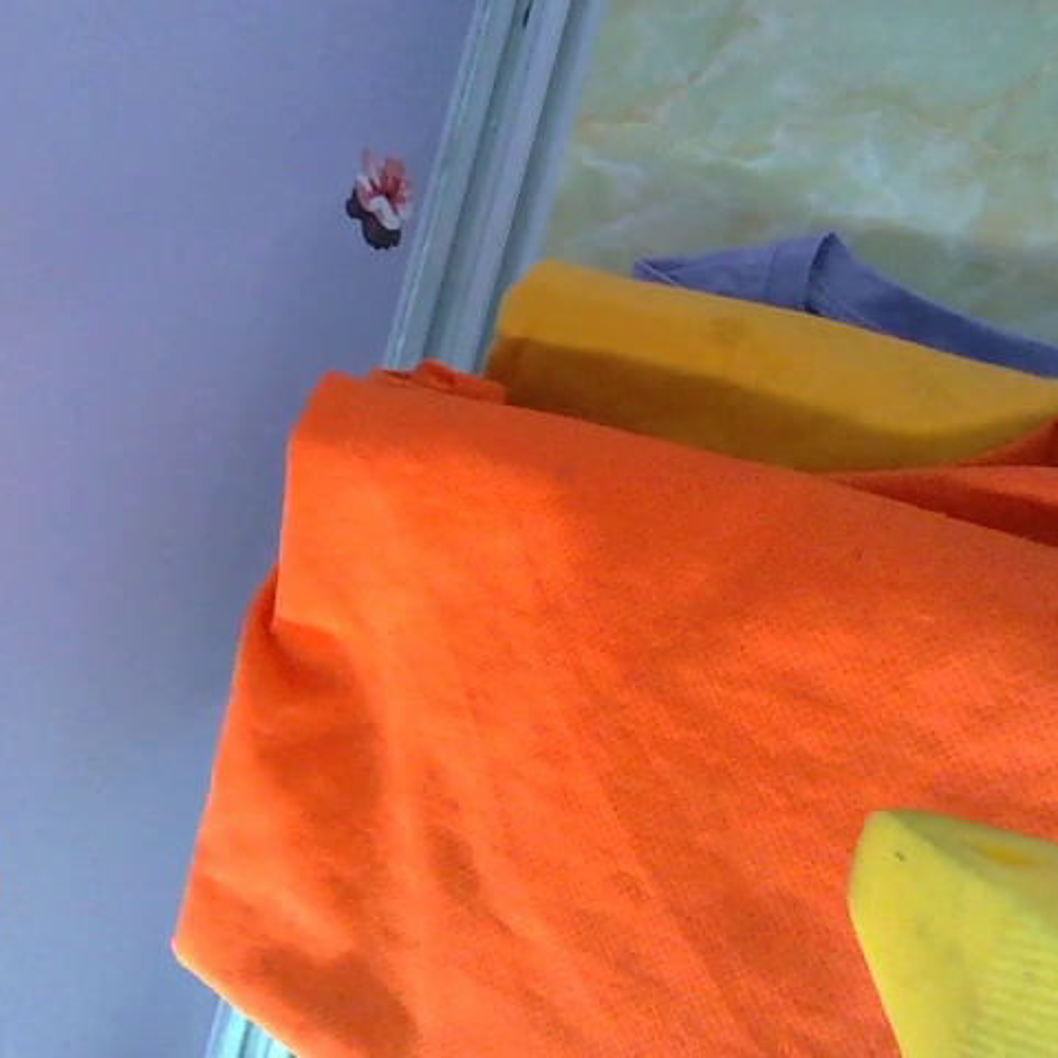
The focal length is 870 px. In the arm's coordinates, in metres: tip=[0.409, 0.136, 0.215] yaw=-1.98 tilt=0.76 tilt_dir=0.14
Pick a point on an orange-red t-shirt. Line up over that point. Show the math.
Orange-red t-shirt: pixel (624, 728)
Spot straight below the gripper: (621, 724)
Gap right in the picture ≈ 0.000 m
Gap up in the picture ≈ -0.001 m
Picture right, in the arm's axes = (cos(yaw), sin(yaw)) = (cos(-1.98), sin(-1.98)) = (-0.398, -0.917)
Picture up, in the arm's axes = (-sin(yaw), cos(yaw)) = (0.917, -0.398)
Move = gap right × picture right + gap up × picture up = 0.000 × (-0.398, -0.917) + (-0.001) × (0.917, -0.398) = (-0.001, 0.000) m
Goal = tip + move = (0.409, 0.136) + (-0.001, 0.000) = (0.408, 0.136) m
Length of the move = √((-0.001)² + 0.000²) = 0.001 m
Lined up to begin with (within 0.02 m)? 0.001 < 0.02, so yes
